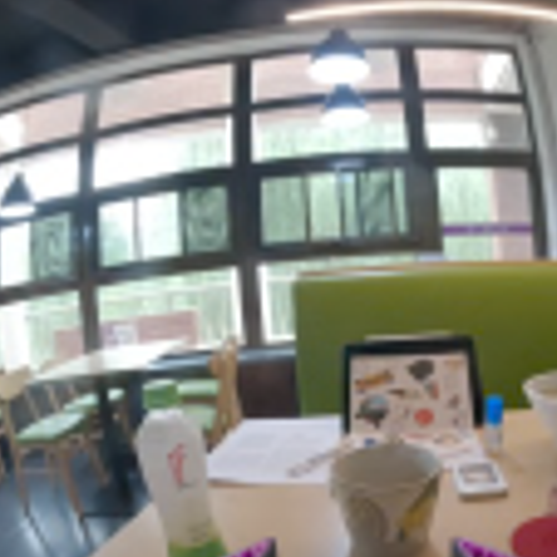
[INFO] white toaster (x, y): Not in frame
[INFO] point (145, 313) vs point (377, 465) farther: Point (145, 313)
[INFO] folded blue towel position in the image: Not in frame
